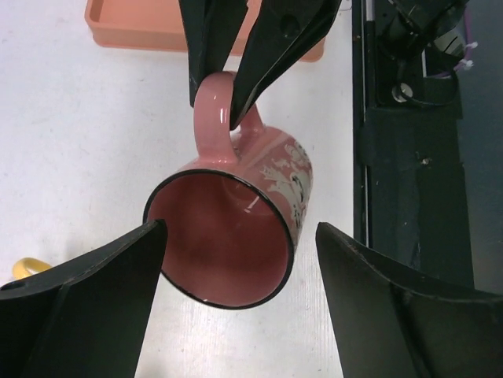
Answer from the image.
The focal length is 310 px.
How far do the fingertips need to slide left or right to match up with the pink mug in inches? Leave out the unit. Use signs: + is right.
=> -0.3
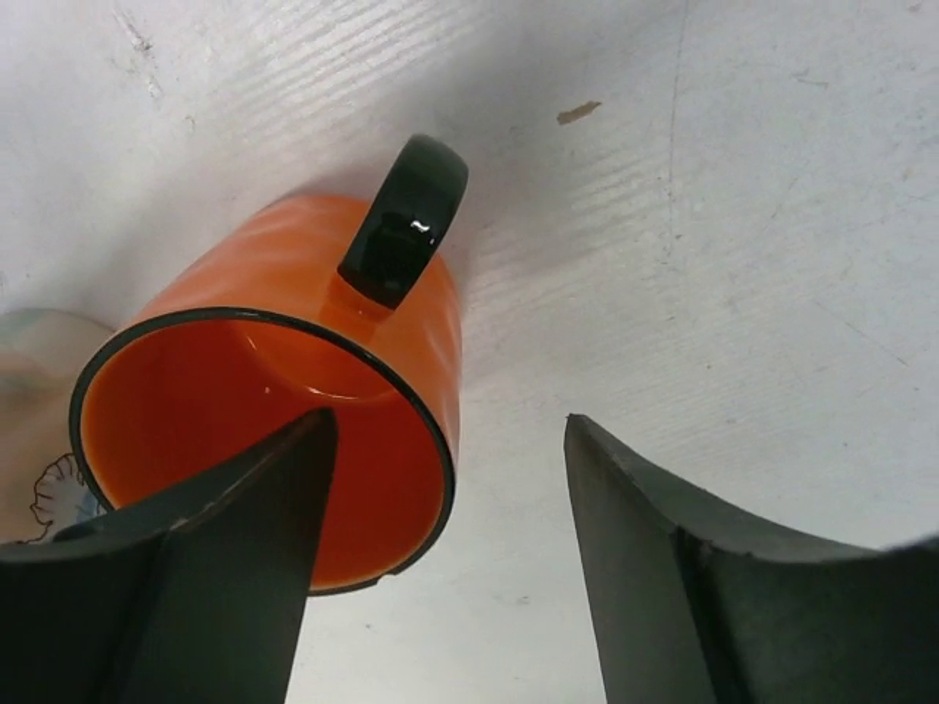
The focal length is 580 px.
How far do the fingertips need to slide left or right to match up with the orange ribbed ceramic mug in inches? Leave out the unit. Use signs: + is right.
=> -0.9
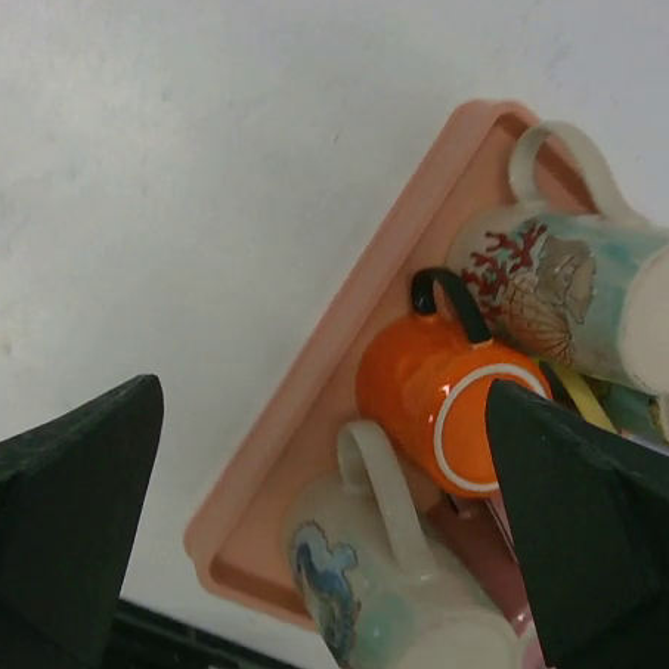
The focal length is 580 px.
How far do the fingertips need to slide left or right to match up with the seashell-patterned mug at (631, 302) in inches? Leave out the unit. Count right as positive.
=> 5.2
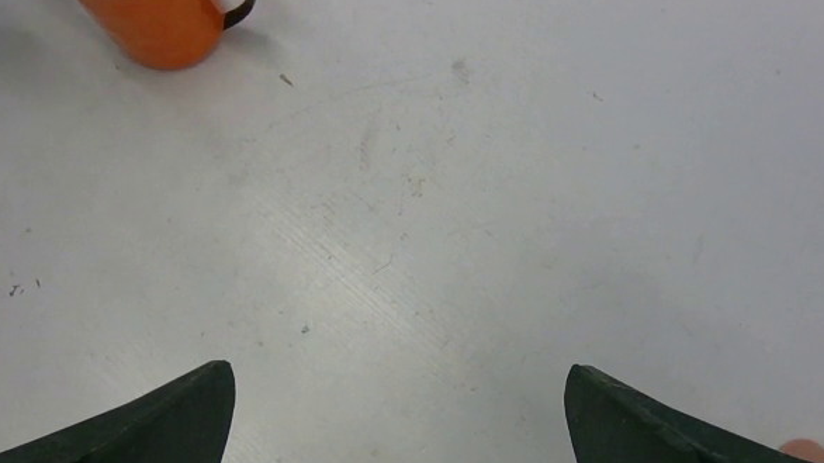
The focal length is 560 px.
How far do the fingertips need to slide left or right to match up with the orange mug in inches? Leave out the unit. Positive means right.
=> -6.0
